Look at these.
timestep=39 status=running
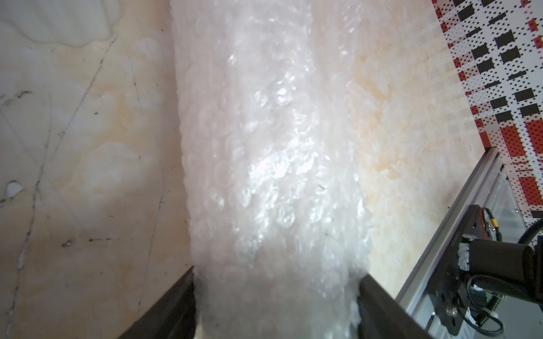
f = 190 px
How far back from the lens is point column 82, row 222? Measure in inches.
~4.2 inches
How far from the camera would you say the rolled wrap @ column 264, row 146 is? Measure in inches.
~2.7 inches
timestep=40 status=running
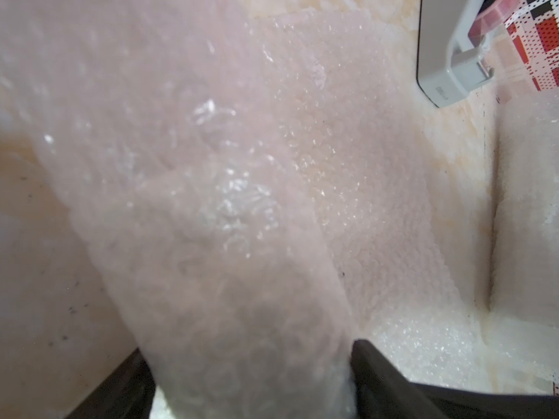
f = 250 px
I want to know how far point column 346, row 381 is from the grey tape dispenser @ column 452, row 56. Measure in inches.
~10.3 inches
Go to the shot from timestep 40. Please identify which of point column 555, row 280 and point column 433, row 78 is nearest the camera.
point column 433, row 78
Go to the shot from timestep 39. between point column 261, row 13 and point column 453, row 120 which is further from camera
point column 453, row 120
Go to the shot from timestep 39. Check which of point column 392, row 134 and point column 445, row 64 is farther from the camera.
point column 445, row 64
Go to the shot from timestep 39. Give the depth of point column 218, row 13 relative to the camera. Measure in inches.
~2.7 inches
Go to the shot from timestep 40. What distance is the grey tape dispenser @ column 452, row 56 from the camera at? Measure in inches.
~9.2 inches
